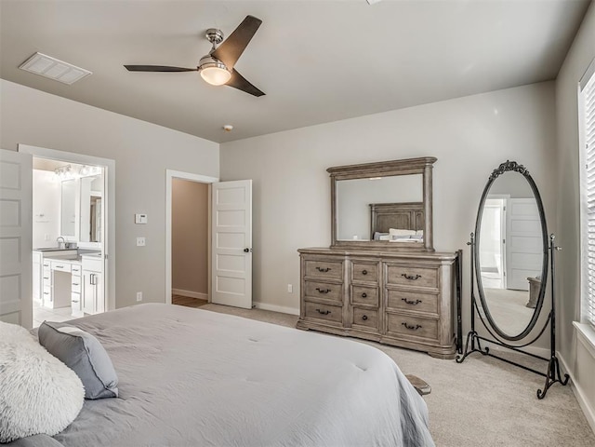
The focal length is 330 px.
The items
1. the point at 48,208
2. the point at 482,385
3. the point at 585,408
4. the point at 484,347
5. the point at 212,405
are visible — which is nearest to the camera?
the point at 212,405

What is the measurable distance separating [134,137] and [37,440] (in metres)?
4.04

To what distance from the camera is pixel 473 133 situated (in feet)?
11.3

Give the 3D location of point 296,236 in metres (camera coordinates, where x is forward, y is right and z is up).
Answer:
(4.64, -0.02, -0.18)

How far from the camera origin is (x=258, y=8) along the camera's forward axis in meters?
2.08

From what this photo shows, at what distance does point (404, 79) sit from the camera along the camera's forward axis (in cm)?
309

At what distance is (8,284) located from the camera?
9.64 ft

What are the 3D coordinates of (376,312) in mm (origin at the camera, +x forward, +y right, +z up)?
(3461, 836, -945)

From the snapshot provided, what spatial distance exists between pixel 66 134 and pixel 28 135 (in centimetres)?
35

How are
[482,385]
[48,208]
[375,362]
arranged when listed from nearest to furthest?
[375,362], [482,385], [48,208]

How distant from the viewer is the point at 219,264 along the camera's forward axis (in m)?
5.23

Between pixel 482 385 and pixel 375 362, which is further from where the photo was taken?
pixel 482 385

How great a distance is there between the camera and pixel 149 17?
2160 millimetres

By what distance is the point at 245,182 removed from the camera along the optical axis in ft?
16.1

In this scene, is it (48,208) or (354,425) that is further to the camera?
(48,208)

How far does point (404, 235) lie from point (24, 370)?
3.45 meters

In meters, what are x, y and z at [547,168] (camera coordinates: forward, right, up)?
(3.10, 2.38, 0.53)

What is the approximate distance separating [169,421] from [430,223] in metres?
3.26

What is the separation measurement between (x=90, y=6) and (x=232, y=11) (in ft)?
2.93

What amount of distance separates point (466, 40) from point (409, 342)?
268cm

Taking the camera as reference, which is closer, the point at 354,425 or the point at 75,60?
the point at 354,425

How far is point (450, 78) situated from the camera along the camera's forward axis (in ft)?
10.1

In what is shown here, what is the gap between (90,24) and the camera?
7.34 feet
